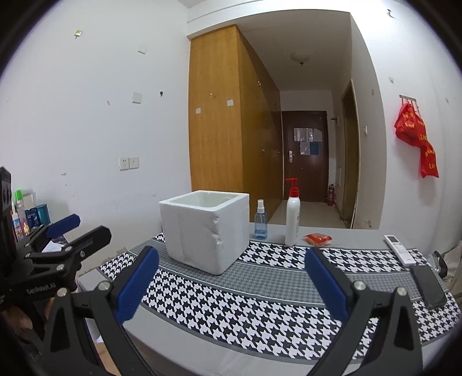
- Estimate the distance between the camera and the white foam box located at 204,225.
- 0.361 meters
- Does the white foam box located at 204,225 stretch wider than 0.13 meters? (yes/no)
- Yes
